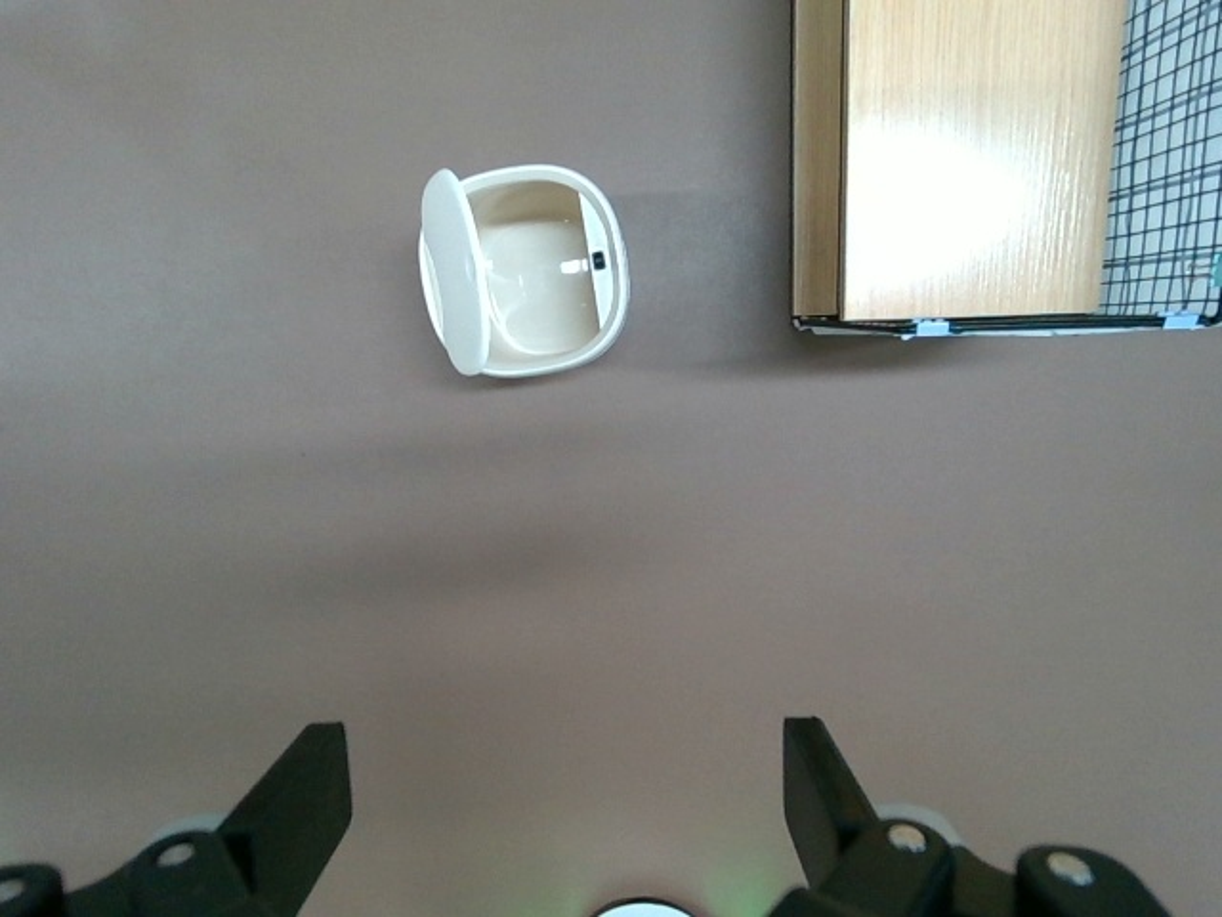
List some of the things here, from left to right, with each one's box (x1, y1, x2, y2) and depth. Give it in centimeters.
1. white plastic container: [418, 164, 630, 378], 60.0 cm
2. light wooden box: [792, 0, 1127, 323], 42.4 cm

